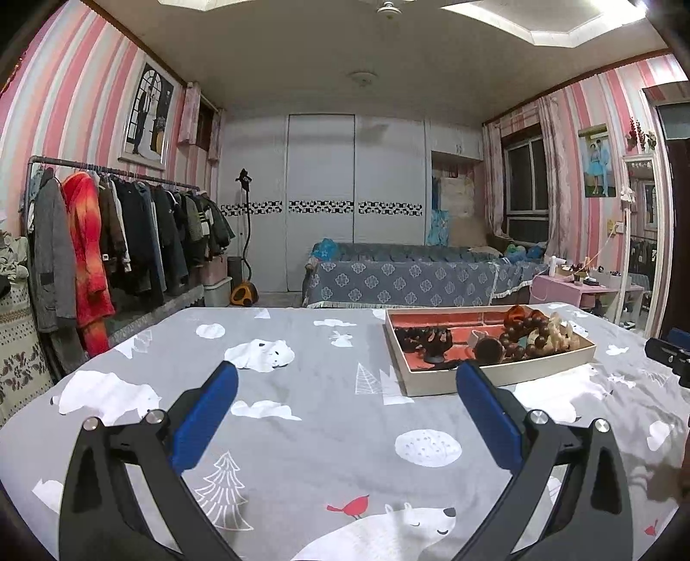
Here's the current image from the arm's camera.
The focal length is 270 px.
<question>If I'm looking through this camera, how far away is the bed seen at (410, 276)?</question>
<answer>The distance from the camera to the bed seen at (410, 276) is 164 cm.</answer>
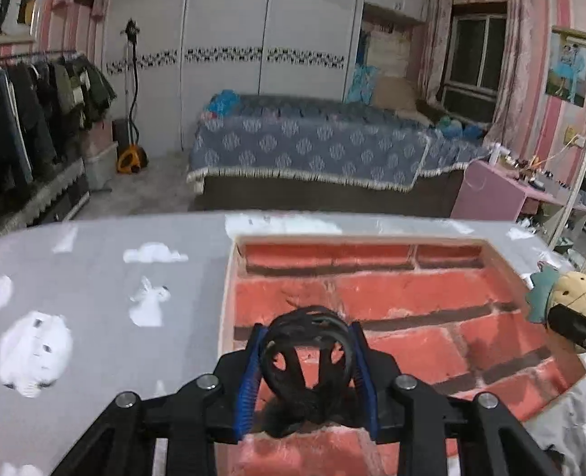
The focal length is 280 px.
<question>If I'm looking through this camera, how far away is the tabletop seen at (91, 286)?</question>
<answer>The distance from the camera to the tabletop seen at (91, 286) is 24 cm.</answer>
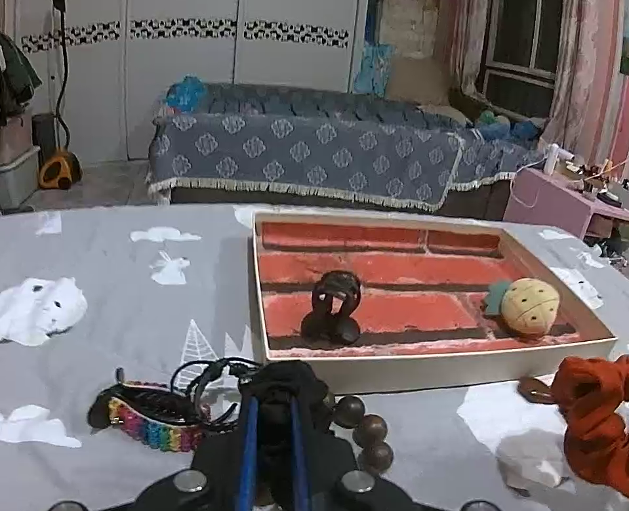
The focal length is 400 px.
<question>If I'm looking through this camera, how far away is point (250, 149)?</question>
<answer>The distance from the camera to point (250, 149) is 148 cm.</answer>
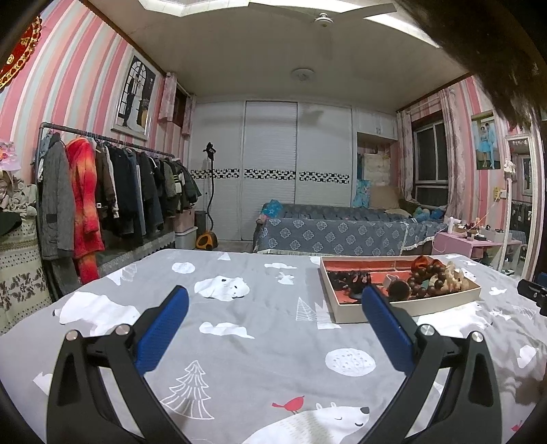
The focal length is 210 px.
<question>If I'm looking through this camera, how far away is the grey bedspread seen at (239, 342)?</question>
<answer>The distance from the camera to the grey bedspread seen at (239, 342) is 24 cm.</answer>
